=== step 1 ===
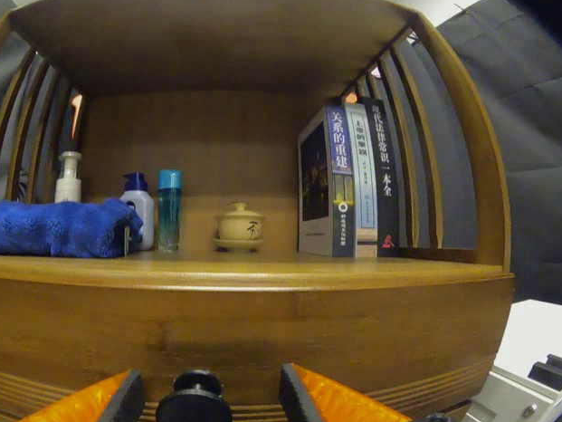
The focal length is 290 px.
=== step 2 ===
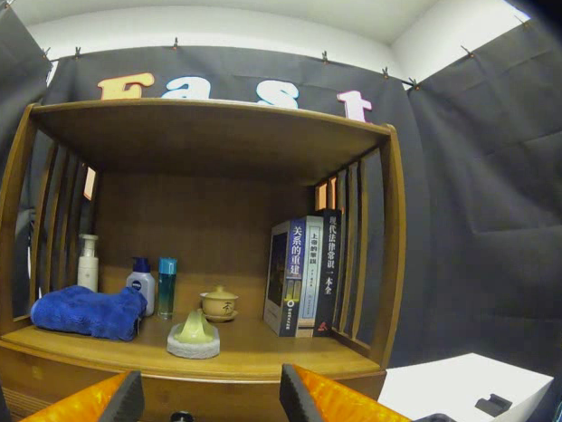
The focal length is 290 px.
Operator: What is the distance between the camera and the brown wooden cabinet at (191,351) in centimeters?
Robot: Somewhere near 33.3 centimeters.
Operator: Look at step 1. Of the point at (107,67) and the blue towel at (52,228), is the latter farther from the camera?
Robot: no
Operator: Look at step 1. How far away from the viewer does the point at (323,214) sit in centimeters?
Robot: About 41.4 centimeters.
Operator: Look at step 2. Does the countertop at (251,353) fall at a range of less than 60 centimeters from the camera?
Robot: yes
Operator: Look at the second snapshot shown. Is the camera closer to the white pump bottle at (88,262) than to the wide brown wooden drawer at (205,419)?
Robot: no
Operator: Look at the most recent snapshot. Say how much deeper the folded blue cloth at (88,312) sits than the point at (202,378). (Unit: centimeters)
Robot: Around 5.3 centimeters, I think.
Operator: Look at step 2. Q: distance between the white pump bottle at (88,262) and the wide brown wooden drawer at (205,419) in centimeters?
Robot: My estimate is 45.1 centimeters.
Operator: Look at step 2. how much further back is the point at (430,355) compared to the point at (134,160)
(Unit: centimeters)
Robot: by 44.8 centimeters
